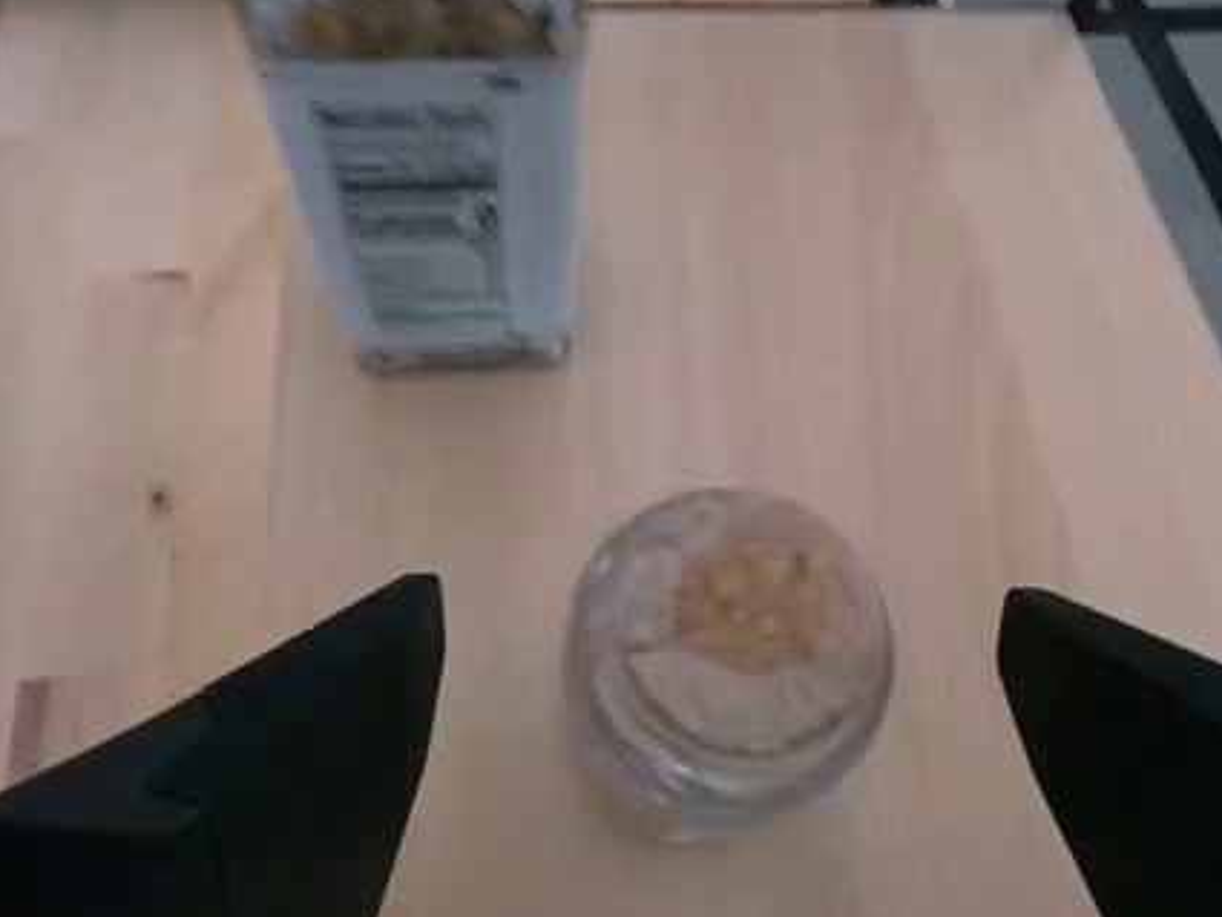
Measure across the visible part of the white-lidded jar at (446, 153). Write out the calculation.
Actual size ≈ 4.1 cm
Opposite edges: (283, 153), (579, 153)
Apparent size = 579 - 283 = 296 px
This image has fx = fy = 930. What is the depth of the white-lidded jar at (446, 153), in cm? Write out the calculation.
Distance from the camera = focal length · actual size / apparent size = 930 · 4.1 / 296 = 12.9 cm
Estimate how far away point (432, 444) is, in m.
0.176
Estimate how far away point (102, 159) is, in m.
0.384
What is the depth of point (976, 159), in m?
0.220
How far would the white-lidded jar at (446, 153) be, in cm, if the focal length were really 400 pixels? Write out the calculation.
Distance from the camera = focal length · actual size / apparent size = 400 · 4.1 / 296 = 5.5 cm
